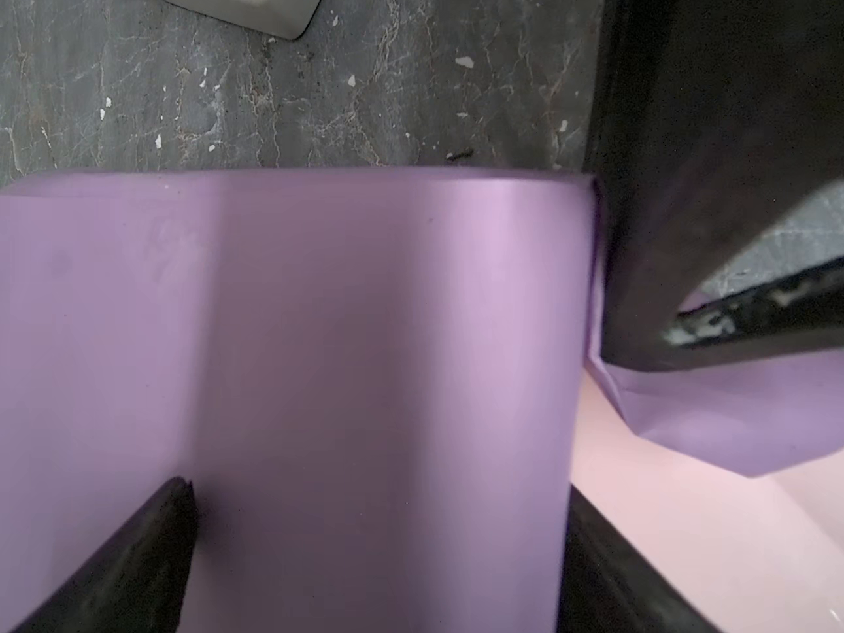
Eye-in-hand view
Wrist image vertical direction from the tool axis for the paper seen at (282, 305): Up
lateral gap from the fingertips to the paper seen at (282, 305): Left by 1.5 centimetres
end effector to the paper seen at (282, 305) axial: 1.0 centimetres
